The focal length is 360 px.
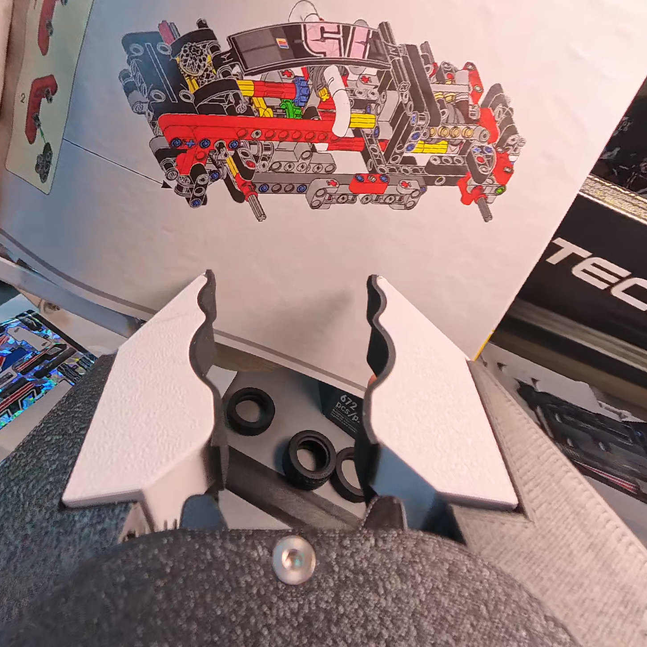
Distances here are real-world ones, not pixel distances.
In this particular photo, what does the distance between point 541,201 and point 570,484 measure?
125mm

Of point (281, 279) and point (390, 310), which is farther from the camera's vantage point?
point (281, 279)

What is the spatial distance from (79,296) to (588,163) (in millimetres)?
219

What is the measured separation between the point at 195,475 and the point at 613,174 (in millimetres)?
384

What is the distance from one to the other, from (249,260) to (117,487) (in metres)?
0.11

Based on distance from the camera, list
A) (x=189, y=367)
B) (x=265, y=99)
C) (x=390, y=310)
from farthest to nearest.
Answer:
(x=265, y=99) → (x=390, y=310) → (x=189, y=367)

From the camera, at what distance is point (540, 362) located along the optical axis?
0.22m

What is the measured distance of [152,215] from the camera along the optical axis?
14.3 cm

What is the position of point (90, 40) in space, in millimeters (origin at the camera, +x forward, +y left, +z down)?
(126, 90, -109)

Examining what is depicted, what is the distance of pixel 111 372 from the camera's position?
82 millimetres

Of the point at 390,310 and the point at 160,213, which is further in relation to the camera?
the point at 160,213

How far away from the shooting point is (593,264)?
188 mm

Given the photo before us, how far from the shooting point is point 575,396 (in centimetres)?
22.1

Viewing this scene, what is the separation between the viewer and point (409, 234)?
15.4 cm

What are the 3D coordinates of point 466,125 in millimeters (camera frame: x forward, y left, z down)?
(143, -55, -78)

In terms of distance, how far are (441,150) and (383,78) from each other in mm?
36

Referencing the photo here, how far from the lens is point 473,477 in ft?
0.22

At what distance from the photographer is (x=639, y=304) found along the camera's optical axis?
186 millimetres

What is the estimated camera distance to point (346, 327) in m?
0.17

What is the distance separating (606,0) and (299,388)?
32.5 cm

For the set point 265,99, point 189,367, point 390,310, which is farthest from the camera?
point 265,99

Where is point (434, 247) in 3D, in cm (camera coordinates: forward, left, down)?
(15.7, -4.6, -3.3)
